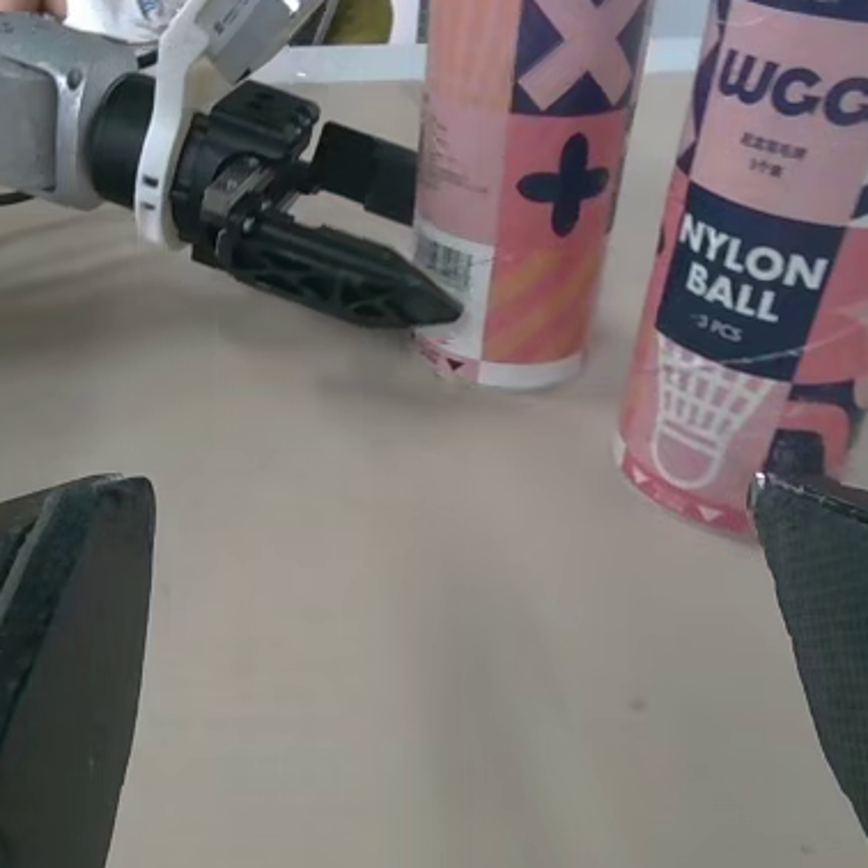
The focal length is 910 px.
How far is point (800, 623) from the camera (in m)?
0.094
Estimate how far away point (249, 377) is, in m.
0.299
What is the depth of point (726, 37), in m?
0.196
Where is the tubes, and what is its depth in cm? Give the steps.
Position in the image: (536, 141)
Opposite edges: (422, 130), (626, 143)
Apparent size = √((626 − 422)² + (143 − 130)²) = 204 px
Actual size ≈ 6.1 cm
Distance = focal length × actual size ÷ apparent size = 910 × 6.1 ÷ 204 = 27.2 cm
